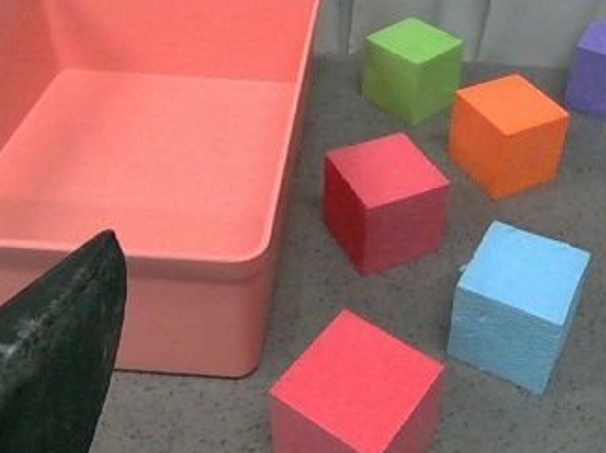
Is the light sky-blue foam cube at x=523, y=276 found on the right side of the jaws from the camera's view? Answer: Yes.
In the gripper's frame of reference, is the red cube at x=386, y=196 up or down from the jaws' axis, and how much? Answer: 0.198 m down.
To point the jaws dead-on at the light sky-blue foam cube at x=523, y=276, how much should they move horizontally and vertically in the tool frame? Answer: 0.077 m right and 0.207 m down.
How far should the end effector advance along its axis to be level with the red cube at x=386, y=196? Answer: 0.293 m.
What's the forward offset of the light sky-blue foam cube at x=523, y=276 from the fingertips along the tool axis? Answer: 0.230 m.
